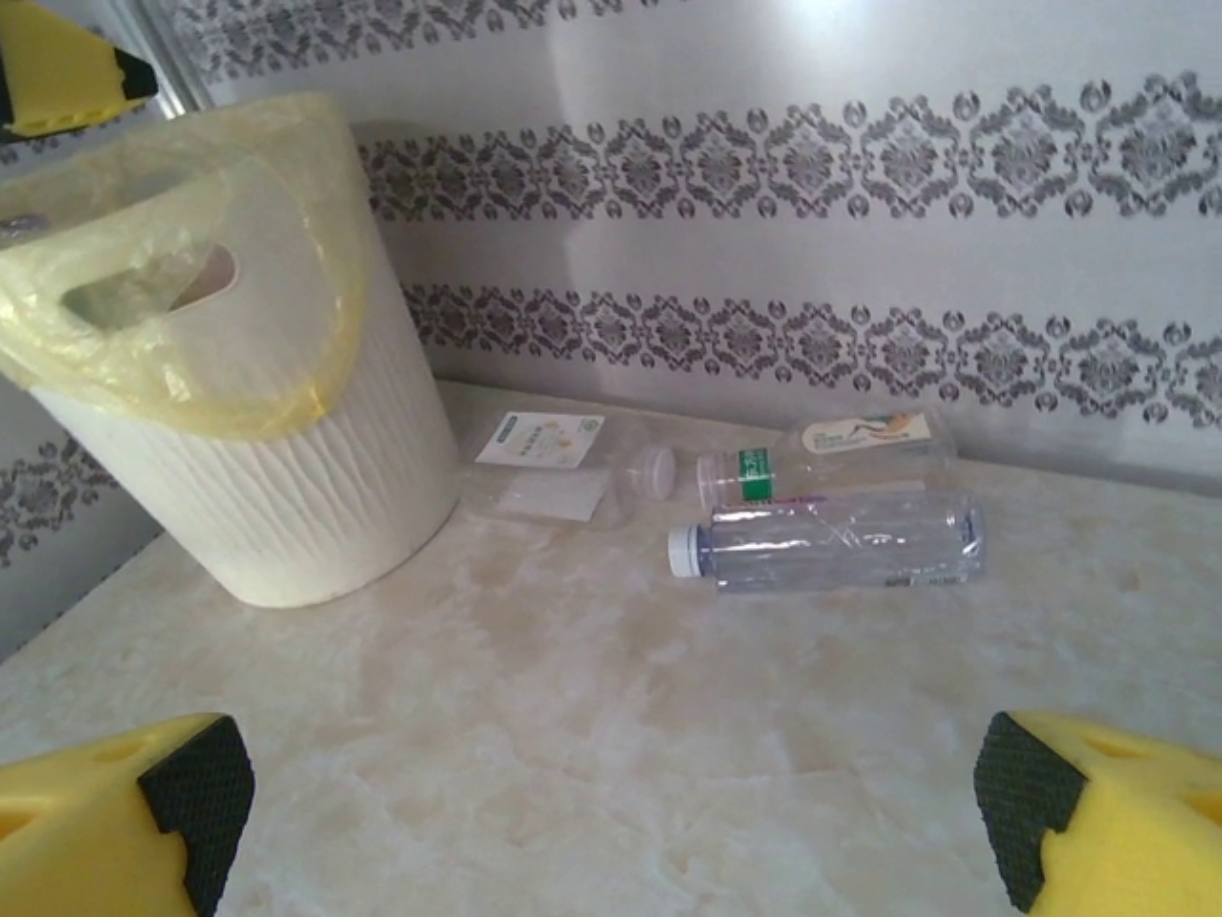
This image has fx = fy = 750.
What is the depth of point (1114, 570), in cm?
42.8
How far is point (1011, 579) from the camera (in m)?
0.439
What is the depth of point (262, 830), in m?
0.426
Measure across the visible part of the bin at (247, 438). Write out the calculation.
Actual span ≈ 37.6 cm
Opposite edges: (136, 134), (295, 606)
Apparent span = √((295 − 136)² + (606 − 134)²) = 498 px
